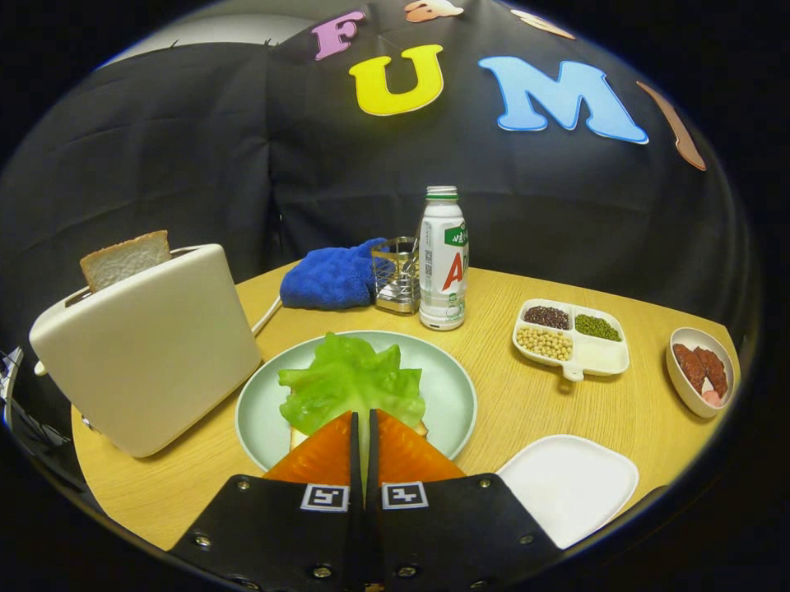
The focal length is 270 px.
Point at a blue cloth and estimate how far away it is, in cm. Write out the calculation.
Pixel: (332, 278)
Endpoints: (280, 289), (372, 271)
Apparent size = √((372 − 280)² + (289 − 271)²) = 94 px
Real size ≈ 15.2 cm
Depth = focal length × real size / apparent size = 270 × 15.2 / 94 = 43.7 cm
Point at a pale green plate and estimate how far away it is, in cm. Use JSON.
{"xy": [452, 386], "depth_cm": 22.3}
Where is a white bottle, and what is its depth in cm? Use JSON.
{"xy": [443, 260], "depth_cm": 31.2}
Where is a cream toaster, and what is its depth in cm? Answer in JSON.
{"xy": [153, 353], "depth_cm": 16.0}
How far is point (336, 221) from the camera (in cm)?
84.9
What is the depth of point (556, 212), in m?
0.43
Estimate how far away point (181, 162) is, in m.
0.65
